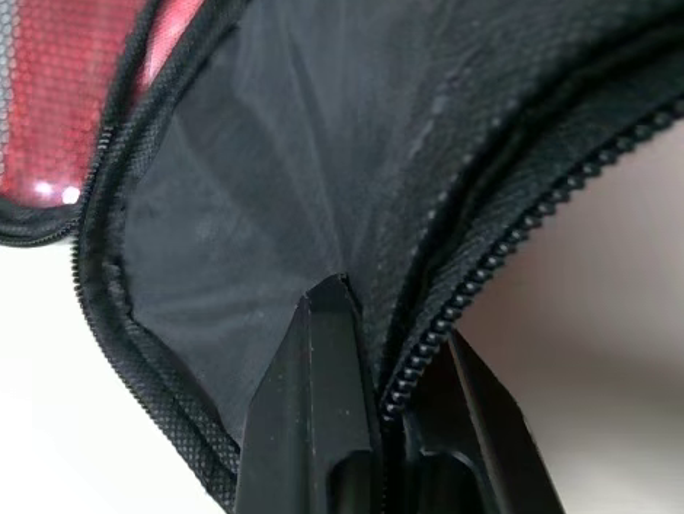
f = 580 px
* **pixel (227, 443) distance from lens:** 11.2 centimetres.
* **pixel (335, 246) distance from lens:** 10.6 centimetres.
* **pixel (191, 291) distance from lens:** 13.1 centimetres.
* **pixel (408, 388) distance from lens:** 6.7 centimetres.
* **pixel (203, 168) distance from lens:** 13.9 centimetres.
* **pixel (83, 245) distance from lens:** 14.5 centimetres.
